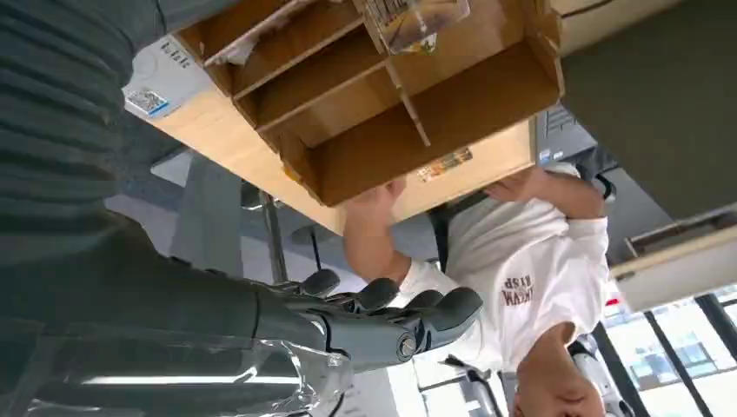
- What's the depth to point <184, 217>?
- 1.380 m.
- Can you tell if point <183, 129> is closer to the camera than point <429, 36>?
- No.
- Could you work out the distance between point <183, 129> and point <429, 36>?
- 0.257 m.
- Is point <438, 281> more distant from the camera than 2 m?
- No.
